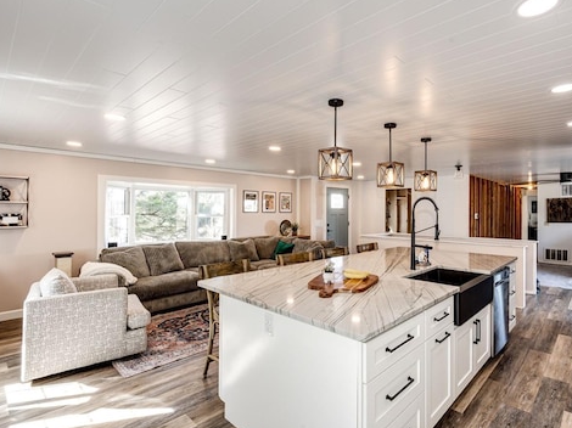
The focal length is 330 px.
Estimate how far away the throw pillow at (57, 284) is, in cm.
309.6
